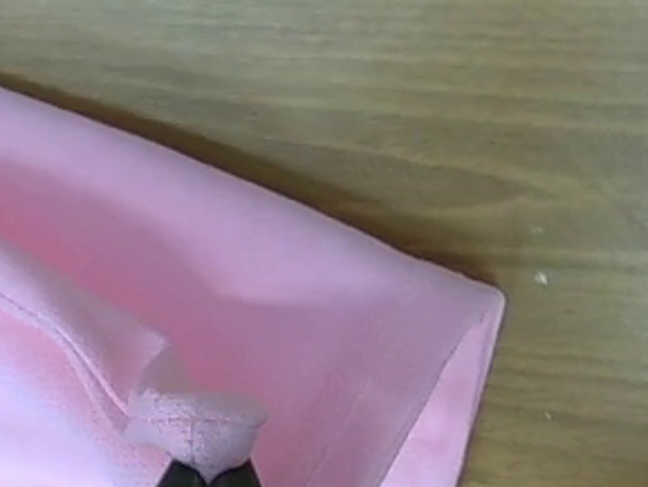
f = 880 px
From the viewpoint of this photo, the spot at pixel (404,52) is 18.5 cm away.
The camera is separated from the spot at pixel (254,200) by 20.1 cm.
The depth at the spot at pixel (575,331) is 19.7 cm.
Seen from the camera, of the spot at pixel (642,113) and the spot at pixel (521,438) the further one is the spot at pixel (521,438).
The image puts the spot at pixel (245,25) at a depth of 19.0 cm.
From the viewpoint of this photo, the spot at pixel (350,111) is 19.1 cm away.
